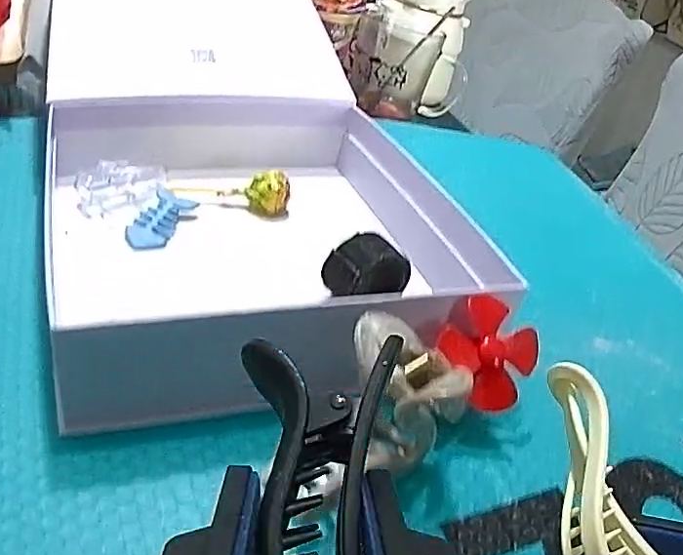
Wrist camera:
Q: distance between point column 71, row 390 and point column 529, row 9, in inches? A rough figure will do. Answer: 38 inches
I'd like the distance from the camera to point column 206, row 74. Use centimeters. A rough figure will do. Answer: 40 centimeters
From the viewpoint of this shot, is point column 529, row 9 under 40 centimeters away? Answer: No
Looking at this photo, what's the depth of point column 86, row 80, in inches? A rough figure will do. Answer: 14 inches
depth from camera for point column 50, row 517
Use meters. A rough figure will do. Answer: 0.19 meters
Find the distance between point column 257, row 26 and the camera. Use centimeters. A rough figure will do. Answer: 45 centimeters
